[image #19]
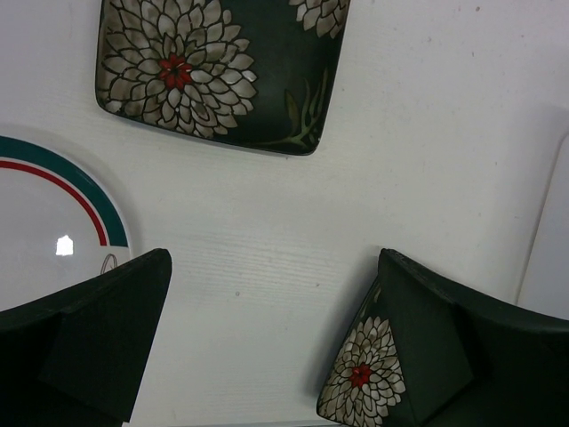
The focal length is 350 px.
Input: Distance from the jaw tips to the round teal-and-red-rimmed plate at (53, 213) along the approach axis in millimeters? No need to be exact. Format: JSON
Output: {"answer_mm": 99}
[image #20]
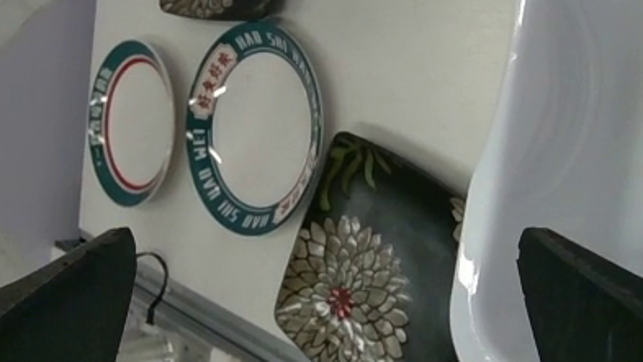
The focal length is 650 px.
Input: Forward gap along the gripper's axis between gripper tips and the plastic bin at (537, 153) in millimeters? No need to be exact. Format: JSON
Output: {"answer_mm": 117}
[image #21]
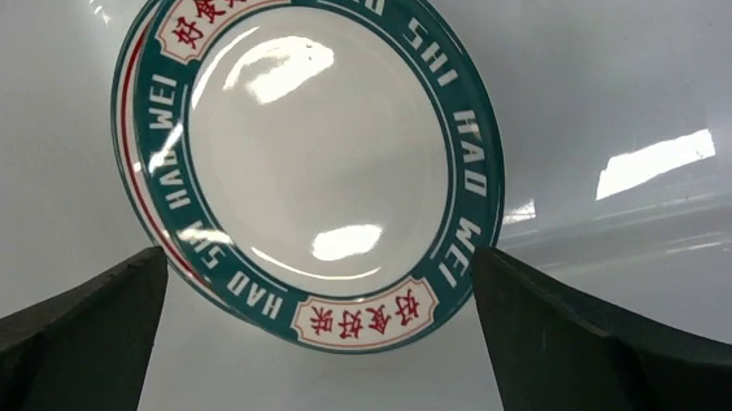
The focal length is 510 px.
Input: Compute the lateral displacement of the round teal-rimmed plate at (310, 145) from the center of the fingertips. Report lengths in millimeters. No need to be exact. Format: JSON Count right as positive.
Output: {"right_mm": -3}
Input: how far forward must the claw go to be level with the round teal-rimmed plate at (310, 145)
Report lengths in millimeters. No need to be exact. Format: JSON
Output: {"answer_mm": 101}
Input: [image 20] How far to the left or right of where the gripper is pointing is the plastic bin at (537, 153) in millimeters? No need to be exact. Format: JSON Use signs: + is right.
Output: {"right_mm": 101}
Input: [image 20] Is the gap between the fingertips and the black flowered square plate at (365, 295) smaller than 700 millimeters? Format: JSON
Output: {"answer": true}
